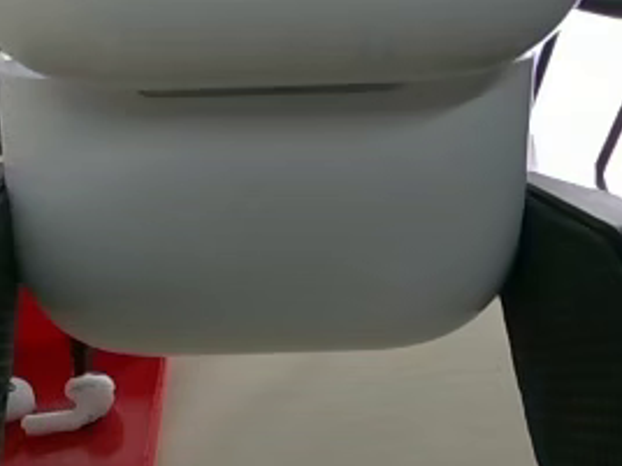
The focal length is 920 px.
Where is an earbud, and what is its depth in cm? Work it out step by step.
Position in the image: (93, 390)
Opposite edges: (40, 435), (109, 380)
Size in the image = √((109 − 40)² + (435 − 380)²) = 88 px
Physical size ≈ 3.0 cm
Depth = focal length × physical size ÷ size in the image = 920 × 3.0 ÷ 88 = 31.4 cm
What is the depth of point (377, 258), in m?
0.084
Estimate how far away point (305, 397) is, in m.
0.323
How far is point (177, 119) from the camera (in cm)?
8.2
